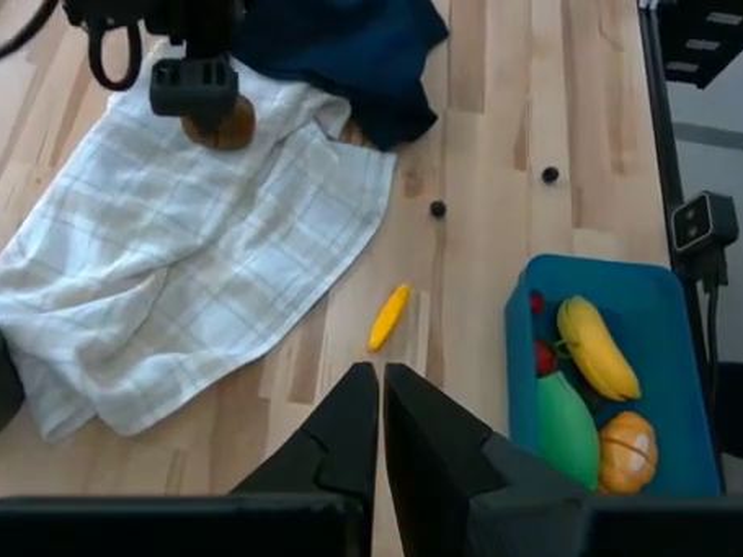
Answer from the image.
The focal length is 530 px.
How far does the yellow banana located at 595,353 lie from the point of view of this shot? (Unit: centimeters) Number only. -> 42
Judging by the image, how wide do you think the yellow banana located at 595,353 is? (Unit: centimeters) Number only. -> 3
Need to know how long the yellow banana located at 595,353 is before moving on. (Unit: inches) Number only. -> 4
